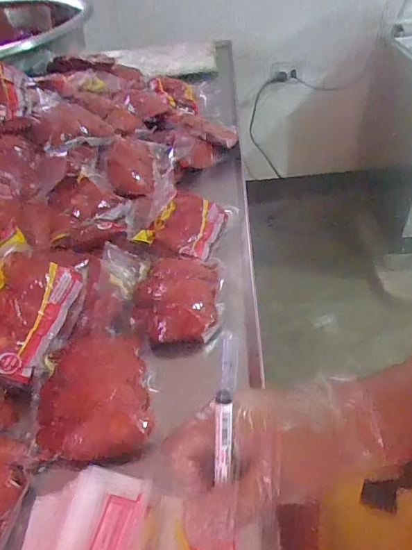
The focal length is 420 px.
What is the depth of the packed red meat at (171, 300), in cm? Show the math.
Edges: (176, 256), (176, 343)
Actual size ~ 10.2 cm
Apparent size = 343 - 256 = 87 px
Distance = focal length * actual size / apparent size = 420 * 10.2 / 87 = 49.2 cm
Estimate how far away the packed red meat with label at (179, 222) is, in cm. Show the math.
Edges: (132, 239), (237, 209)
Actual size ~ 15.1 cm
Apparent size = sqrt((237 - 132)**2 + (239 - 209)**2) = 109 px
Distance = focal length * actual size / apparent size = 420 * 15.1 / 109 = 58.2 cm
